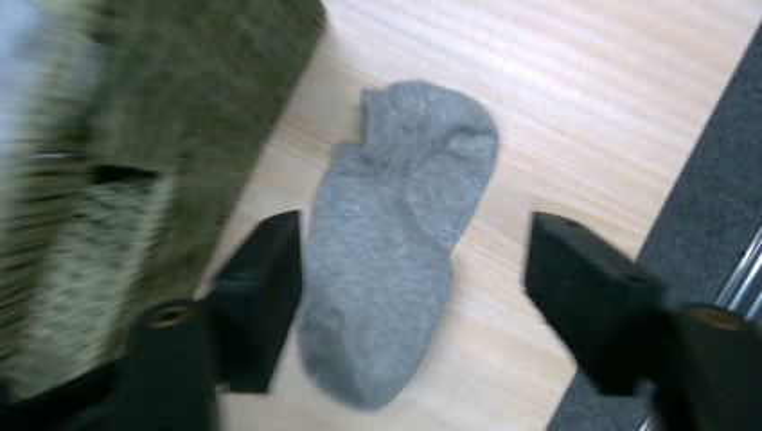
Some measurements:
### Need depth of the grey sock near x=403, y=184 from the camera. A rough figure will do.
19 cm.

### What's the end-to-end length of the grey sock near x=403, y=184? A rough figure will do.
16 cm.

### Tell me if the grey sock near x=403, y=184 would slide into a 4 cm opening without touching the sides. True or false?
False.

